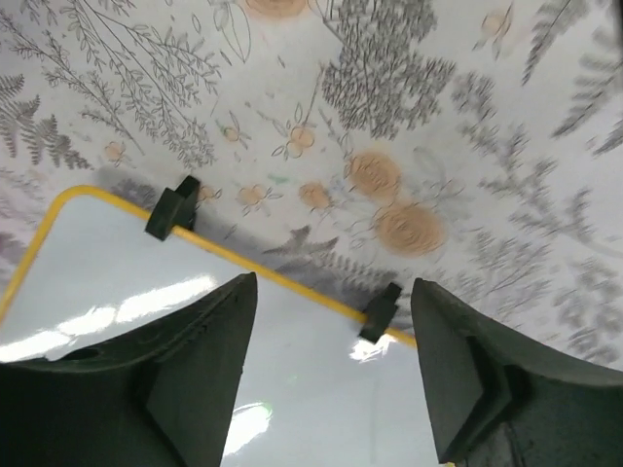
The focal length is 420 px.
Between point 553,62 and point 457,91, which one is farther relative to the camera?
point 457,91

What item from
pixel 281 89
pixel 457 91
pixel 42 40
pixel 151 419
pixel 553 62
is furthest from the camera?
pixel 42 40

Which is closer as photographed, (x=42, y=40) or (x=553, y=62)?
(x=553, y=62)

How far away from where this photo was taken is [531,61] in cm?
16.0

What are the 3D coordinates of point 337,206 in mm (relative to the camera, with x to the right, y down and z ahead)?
(15, -16, 245)

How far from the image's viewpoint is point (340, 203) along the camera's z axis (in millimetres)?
243

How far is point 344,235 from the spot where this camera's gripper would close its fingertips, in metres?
0.11

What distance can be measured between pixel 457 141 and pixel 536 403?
0.496 ft

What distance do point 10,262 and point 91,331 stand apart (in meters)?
0.25

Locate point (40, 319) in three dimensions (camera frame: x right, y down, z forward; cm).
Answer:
(-16.2, 5.2, 25.8)

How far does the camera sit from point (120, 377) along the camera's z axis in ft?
0.24

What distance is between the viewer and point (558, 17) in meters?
0.15

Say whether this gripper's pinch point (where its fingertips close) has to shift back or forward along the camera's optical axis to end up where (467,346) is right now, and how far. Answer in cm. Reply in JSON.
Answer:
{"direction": "back", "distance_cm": 5.3}

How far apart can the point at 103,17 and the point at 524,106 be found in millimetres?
203

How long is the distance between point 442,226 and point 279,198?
9.7cm

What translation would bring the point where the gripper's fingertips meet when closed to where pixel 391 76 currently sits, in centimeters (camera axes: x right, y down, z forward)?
(2.8, -8.9, 3.4)

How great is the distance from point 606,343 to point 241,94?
26.3cm

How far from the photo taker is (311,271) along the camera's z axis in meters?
0.29

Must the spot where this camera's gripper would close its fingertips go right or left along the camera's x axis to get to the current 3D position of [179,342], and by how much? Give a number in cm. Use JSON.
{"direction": "left", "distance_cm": 3.8}

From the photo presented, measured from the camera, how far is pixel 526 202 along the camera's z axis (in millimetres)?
202

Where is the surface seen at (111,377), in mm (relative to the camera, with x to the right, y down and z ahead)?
(-33, 24, 70)

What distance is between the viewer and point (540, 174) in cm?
19.0

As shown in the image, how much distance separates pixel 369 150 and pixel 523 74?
0.08m

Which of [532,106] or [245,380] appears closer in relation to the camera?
[532,106]

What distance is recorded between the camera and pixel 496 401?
3.11 inches

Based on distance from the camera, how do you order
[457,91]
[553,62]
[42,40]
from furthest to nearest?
[42,40] > [457,91] > [553,62]

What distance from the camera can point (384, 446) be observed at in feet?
0.87
